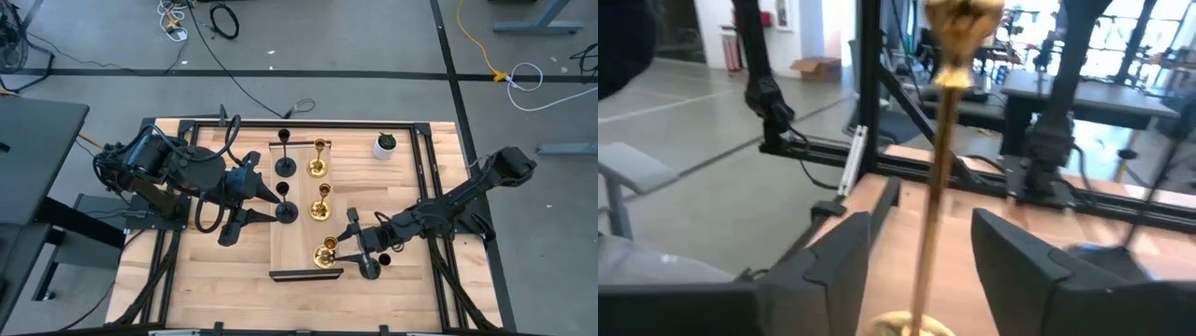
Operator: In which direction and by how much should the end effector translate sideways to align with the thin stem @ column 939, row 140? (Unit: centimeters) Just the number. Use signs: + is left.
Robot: -0.5
